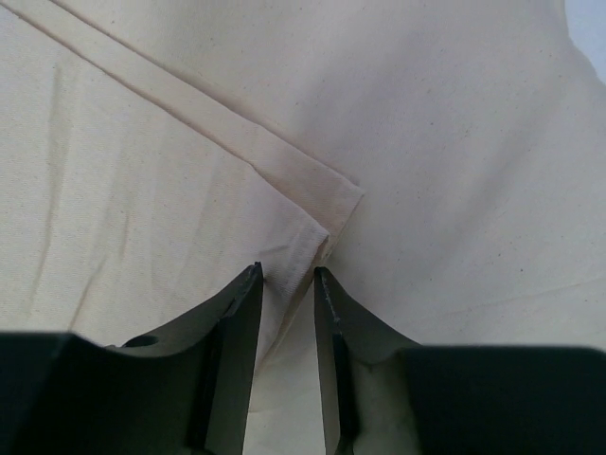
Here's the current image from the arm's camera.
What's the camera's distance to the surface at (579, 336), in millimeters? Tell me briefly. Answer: The surface at (579, 336) is at a depth of 200 millimeters.
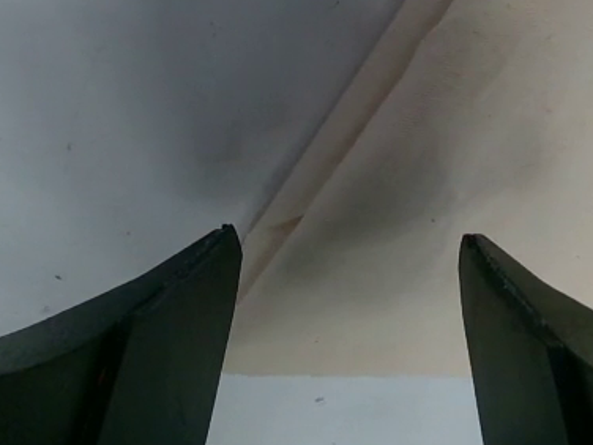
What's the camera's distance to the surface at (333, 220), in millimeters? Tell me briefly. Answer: The surface at (333, 220) is at a depth of 197 millimeters.
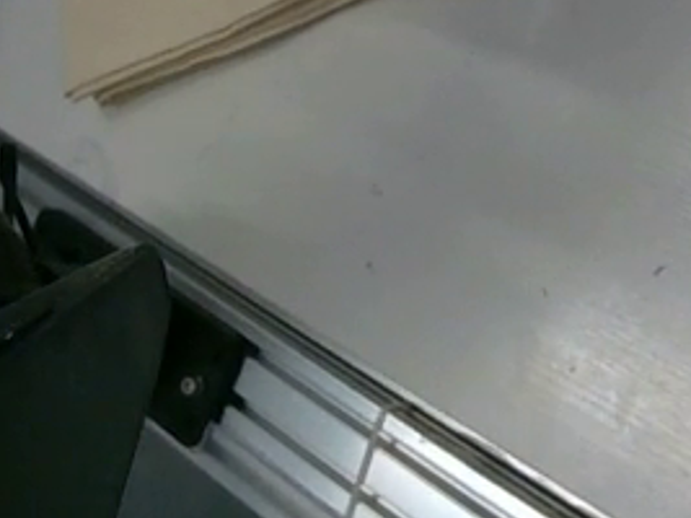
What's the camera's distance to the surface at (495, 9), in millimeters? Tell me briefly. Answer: The surface at (495, 9) is at a depth of 507 millimeters.
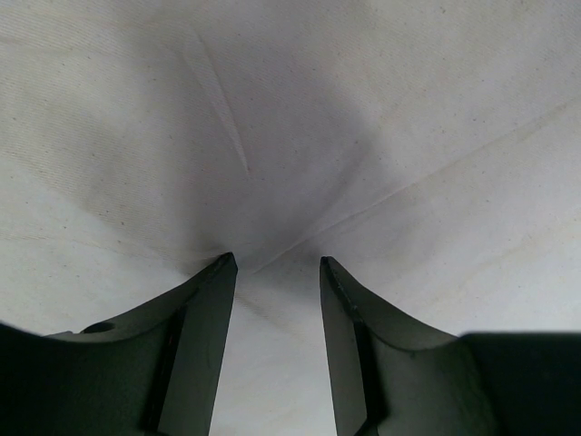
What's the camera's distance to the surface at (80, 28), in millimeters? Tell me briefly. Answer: The surface at (80, 28) is at a depth of 96 millimeters.
